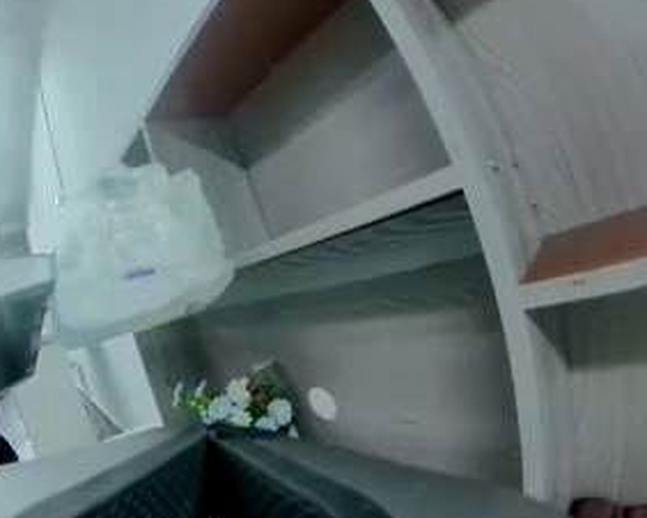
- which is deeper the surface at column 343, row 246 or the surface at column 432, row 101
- The surface at column 343, row 246.
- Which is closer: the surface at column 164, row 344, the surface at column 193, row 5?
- The surface at column 193, row 5.
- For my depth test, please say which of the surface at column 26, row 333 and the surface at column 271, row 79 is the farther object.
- The surface at column 271, row 79.
